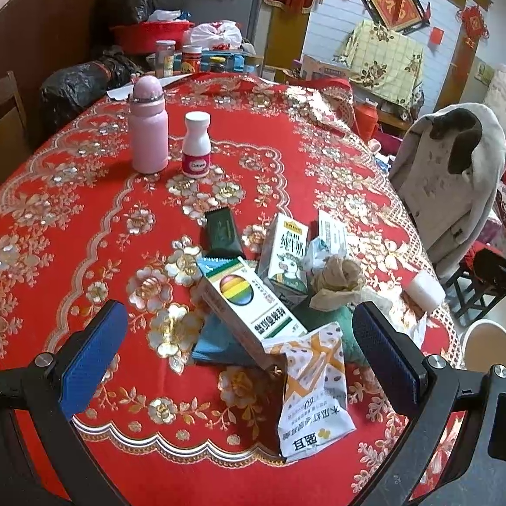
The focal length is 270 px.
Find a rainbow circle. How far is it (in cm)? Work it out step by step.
Location: (235, 287)
Edge pixels: (224, 277), (249, 302)
Apparent size = sqrt((249 - 224)^2 + (302 - 277)^2) = 35 px
True size: about 3.2 cm
Depth = focal length * true size / apparent size = 270 * 3.2 / 35 = 24.7 cm
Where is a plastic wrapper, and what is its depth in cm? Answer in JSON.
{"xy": [315, 418], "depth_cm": 19.6}
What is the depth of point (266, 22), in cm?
204.2
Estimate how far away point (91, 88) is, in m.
0.775
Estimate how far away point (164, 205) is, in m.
0.395
